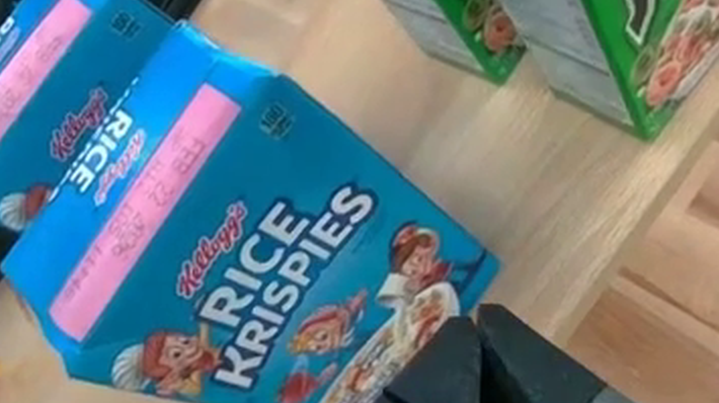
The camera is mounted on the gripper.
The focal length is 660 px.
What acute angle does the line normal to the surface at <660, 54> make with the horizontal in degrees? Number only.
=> 1
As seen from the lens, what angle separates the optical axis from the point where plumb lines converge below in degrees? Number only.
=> 41
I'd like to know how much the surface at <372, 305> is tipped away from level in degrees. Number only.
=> 89
